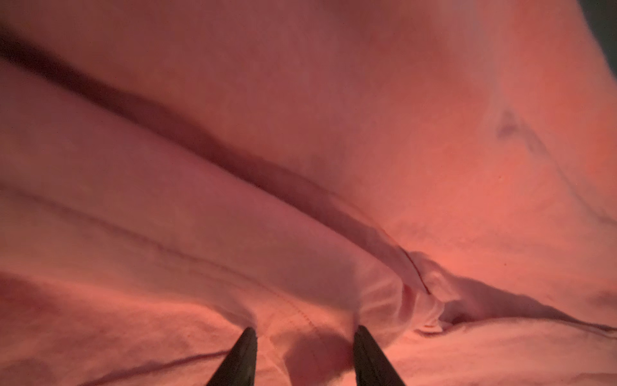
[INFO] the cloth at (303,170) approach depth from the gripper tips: 2 centimeters
